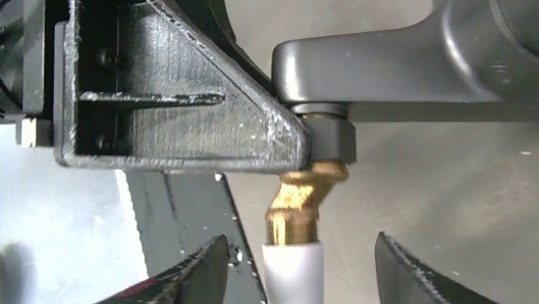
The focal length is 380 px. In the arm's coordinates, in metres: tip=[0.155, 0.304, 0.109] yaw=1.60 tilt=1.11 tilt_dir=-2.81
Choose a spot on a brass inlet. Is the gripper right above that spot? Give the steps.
Brass inlet: at (291, 218)
Spot straight below the gripper: (302, 244)
Gap right in the image ≈ 0.007 m (measured parallel to the ground, though from here the point appears left of the landing spot)
Gap up in the image ≈ 0.009 m
Image right, in the arm's axes = (cos(yaw), sin(yaw)) = (cos(1.60), sin(1.60)) = (-0.029, 1.000)
Image up, in the arm's axes = (-sin(yaw), cos(yaw)) = (-1.000, -0.029)
Move = gap right · image right + gap up · image up = 0.007 · (-0.029, 1.000) + 0.009 · (-1.000, -0.029) = (-0.009, 0.007) m
Goal = tip + move = (0.155, 0.304) + (-0.009, 0.007) = (0.146, 0.311) m
Distance to move = √((-0.009)² + 0.007²) = 0.011 m
Lined up (within 0.02 m)? 0.011 < 0.02, so yes
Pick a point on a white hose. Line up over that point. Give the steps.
White hose: at (294, 267)
Spot straight below the gripper: (302, 244)
Gap right in the image ≈ 0.008 m (measured parallel to the ground, though from here the point appears left of the landing spot)
Gap up in the image ≈ -0.007 m
Image right, in the arm's axes = (cos(yaw), sin(yaw)) = (cos(1.60), sin(1.60)) = (-0.029, 1.000)
Image up, in the arm's axes = (-sin(yaw), cos(yaw)) = (-1.000, -0.029)
Move = gap right · image right + gap up · image up = 0.008 · (-0.029, 1.000) + (-0.007) · (-1.000, -0.029) = (0.007, 0.008) m
Goal = tip + move = (0.155, 0.304) + (0.007, 0.008) = (0.162, 0.312) m
Distance to move = √(0.007² + 0.008²) = 0.011 m
Lined up already (within 0.02 m)? 0.011 < 0.02, so yes
